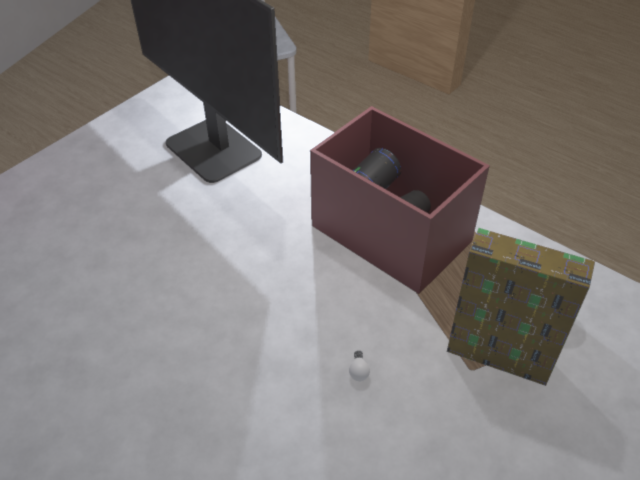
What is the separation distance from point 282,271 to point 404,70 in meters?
2.240

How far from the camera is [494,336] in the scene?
47.88 inches

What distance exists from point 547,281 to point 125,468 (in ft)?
2.506

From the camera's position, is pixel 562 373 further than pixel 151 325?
No

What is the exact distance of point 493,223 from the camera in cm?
154.5

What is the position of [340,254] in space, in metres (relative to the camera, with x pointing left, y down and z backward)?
(-0.045, 0.032, -1.483)

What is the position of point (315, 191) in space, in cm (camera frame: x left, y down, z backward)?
(1.0, -10.4, -145.2)

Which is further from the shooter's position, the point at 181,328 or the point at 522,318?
the point at 181,328

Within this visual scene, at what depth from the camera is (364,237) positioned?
4.667ft

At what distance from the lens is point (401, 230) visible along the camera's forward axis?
132.2 centimetres

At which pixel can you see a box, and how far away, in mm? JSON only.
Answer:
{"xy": [517, 305], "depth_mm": 1137}

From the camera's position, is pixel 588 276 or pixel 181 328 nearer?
pixel 588 276

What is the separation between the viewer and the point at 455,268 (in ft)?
4.761

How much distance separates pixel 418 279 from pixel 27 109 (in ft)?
8.496

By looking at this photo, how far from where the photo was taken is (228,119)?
156.8 cm

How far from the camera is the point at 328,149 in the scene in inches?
55.91

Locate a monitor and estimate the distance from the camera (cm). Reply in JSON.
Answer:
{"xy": [220, 75], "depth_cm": 149.0}

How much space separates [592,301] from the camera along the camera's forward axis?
1.390 meters

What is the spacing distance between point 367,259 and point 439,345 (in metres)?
0.252
